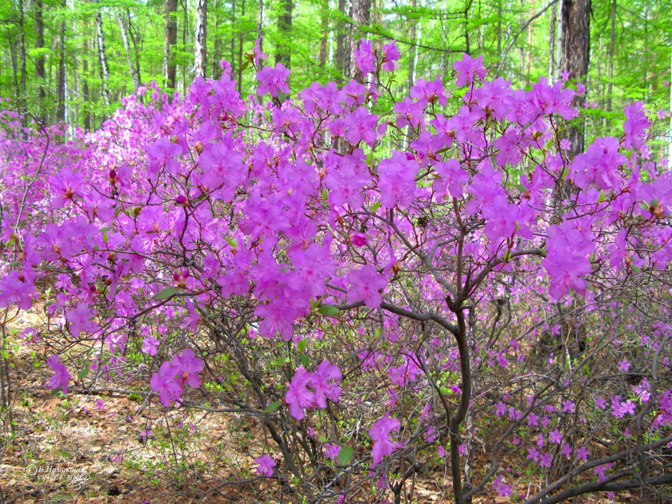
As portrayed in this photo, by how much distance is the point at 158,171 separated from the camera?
1.37m

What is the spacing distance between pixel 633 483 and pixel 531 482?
1.72 meters

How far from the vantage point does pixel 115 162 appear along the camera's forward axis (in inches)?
234

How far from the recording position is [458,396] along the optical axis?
306 centimetres

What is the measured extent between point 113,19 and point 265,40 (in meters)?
13.7

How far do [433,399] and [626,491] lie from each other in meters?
2.44

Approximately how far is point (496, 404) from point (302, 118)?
105 inches

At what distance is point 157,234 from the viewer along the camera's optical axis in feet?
4.52

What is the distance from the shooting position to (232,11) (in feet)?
45.2

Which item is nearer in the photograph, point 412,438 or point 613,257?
point 613,257

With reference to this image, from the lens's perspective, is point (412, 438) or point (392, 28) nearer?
point (412, 438)

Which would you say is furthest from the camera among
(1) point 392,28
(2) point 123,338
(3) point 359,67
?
(1) point 392,28

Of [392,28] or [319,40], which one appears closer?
[392,28]

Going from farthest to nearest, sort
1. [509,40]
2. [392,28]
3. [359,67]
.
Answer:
1. [392,28]
2. [509,40]
3. [359,67]

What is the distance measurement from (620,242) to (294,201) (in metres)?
1.02

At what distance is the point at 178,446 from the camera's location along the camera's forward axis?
3.43m

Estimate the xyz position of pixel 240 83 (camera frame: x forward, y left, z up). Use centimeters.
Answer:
(1252, 278, 490)

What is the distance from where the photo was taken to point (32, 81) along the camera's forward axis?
4109mm

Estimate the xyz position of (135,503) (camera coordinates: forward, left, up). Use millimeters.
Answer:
(2852, 1330, -1668)

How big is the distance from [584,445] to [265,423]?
221 centimetres

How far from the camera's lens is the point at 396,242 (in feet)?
13.5

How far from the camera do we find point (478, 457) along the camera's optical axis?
3.99m

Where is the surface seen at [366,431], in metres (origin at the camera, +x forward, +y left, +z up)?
(1.98, -0.14, -0.83)
